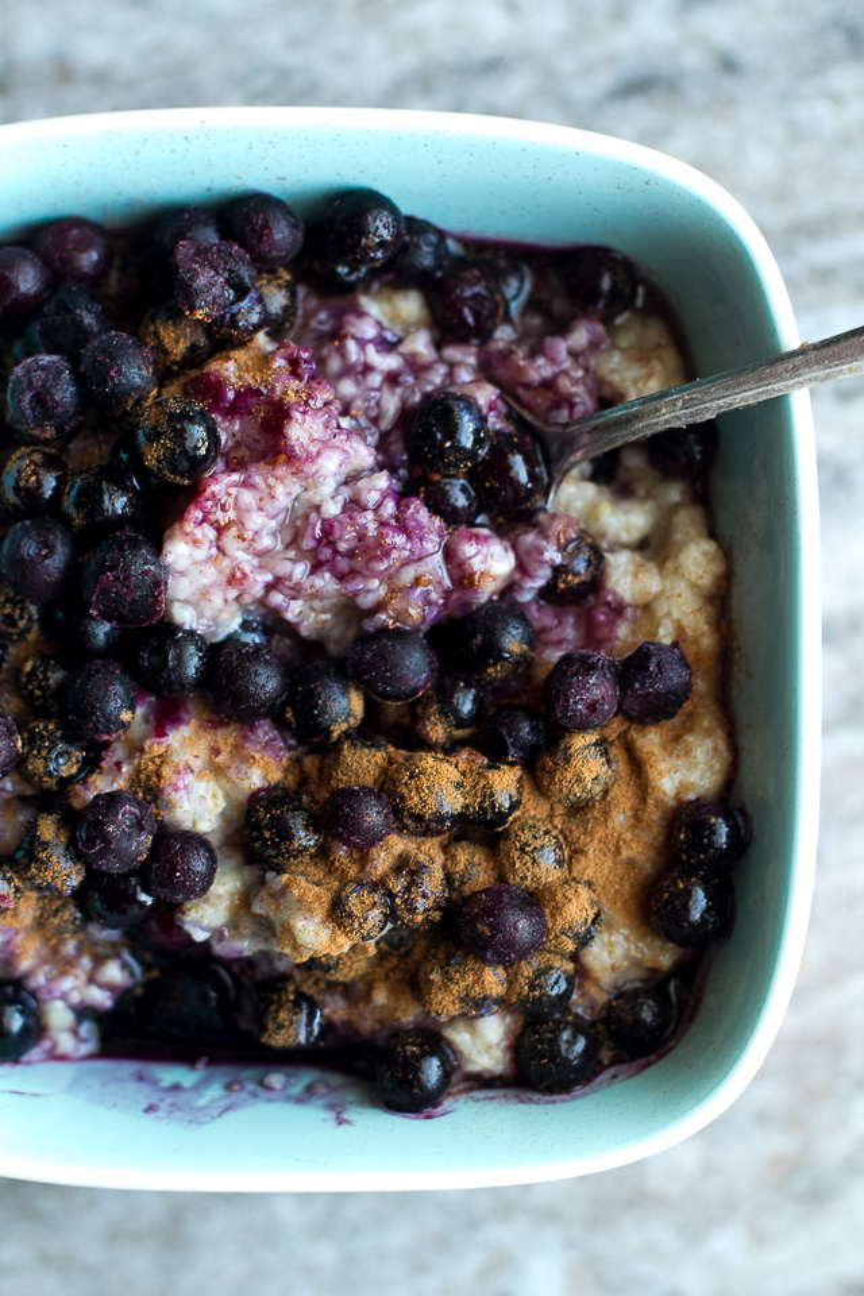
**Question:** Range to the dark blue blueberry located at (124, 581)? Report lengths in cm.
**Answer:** 19.1 centimeters

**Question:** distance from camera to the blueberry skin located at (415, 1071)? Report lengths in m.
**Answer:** 0.204 meters

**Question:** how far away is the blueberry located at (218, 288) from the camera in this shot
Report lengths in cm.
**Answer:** 19.7 centimeters

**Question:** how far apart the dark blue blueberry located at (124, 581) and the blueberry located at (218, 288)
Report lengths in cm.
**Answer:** 4.0 centimeters

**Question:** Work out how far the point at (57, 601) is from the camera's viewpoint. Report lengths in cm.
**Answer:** 20.1 centimeters

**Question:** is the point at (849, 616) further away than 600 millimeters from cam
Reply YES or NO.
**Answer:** NO

